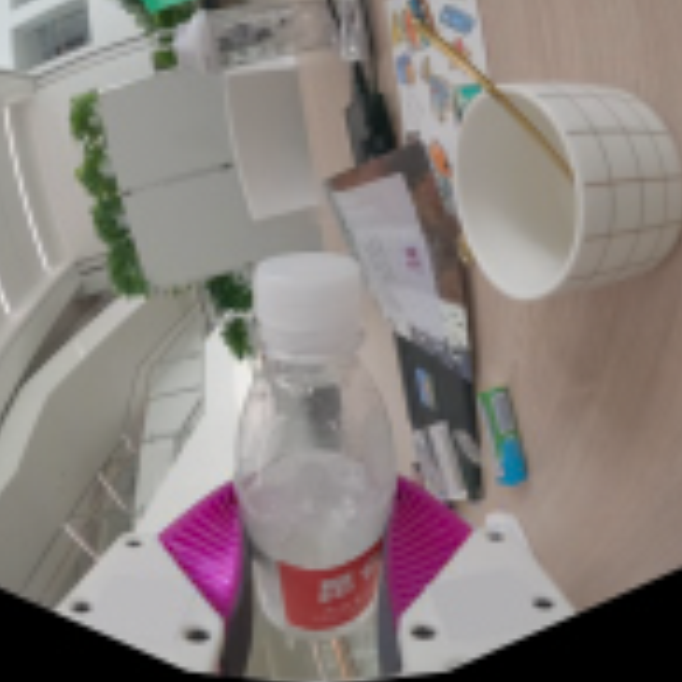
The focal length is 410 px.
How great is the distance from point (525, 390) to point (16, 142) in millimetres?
7911

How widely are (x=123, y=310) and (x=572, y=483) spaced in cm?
669.6

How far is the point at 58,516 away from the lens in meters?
3.71

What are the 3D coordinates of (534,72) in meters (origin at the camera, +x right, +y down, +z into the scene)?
(0.111, -0.146, 0.170)

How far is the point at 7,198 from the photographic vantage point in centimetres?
467.0

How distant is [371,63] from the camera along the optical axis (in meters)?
0.36

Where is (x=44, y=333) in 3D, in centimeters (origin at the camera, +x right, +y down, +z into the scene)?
(-480.9, -3.6, 536.0)

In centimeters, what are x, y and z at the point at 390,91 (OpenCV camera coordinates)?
(5.2, -24.7, 35.0)

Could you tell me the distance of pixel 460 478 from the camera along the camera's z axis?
0.41m

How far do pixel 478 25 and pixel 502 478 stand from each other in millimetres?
331

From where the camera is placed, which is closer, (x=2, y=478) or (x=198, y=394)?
(x=2, y=478)

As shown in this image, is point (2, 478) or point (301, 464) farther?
point (2, 478)

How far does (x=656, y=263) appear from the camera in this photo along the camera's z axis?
0.13 metres

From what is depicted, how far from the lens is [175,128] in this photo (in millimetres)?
2303

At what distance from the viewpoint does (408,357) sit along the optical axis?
503 mm

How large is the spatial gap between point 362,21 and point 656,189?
366mm

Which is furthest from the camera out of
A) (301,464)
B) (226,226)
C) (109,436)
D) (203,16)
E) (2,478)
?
(109,436)

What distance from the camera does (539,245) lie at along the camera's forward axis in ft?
0.51

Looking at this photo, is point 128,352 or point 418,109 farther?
point 128,352

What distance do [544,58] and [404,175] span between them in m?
0.17

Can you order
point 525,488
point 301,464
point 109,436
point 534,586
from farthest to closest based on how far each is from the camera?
point 109,436 → point 525,488 → point 301,464 → point 534,586

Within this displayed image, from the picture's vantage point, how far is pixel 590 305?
0.635 ft

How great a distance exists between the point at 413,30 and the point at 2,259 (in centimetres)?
708.0
